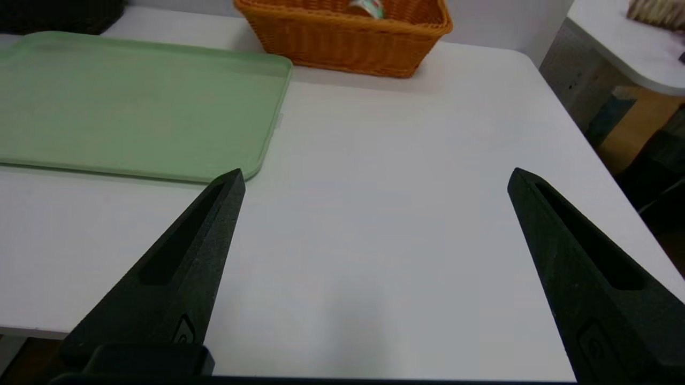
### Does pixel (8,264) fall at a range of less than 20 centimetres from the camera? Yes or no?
no

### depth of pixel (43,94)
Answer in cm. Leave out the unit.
40.5

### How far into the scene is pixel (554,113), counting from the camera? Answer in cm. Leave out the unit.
49.3

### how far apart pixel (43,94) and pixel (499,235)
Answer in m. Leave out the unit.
0.530

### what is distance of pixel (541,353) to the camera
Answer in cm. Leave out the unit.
25.1

